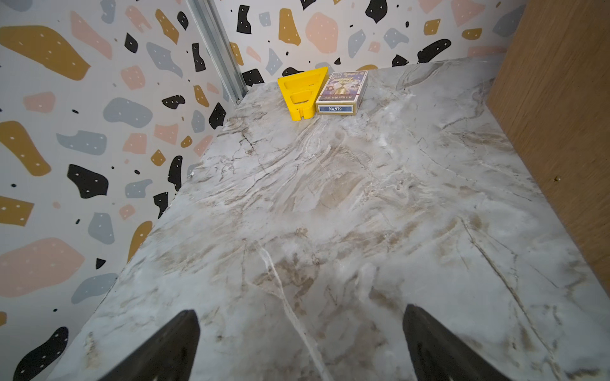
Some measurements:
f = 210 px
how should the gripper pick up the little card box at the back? grip it gently by its opposite sides so the thin cardboard doesn't get crushed.
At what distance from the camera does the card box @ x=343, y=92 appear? 31.8 cm
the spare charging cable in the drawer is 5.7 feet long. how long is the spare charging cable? the spare charging cable is 5.7 feet long.
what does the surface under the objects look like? it's a pale marble-look surface with grey and brownish veining.
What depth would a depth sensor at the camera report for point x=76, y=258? 25.3 cm
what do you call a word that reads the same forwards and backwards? a palindrome
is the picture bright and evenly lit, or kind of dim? it's a bit dim, with softer light and darker areas toward the edges.
